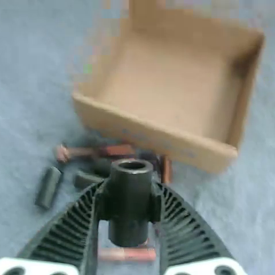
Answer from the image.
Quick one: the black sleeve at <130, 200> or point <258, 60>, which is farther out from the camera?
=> I think point <258, 60>.
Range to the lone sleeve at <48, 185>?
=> Maybe 0.232 m.
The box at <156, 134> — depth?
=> Approximately 0.231 m.
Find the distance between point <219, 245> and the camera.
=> About 0.083 m from the camera.
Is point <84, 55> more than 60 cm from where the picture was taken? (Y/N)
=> N
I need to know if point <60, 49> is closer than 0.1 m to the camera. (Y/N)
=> N
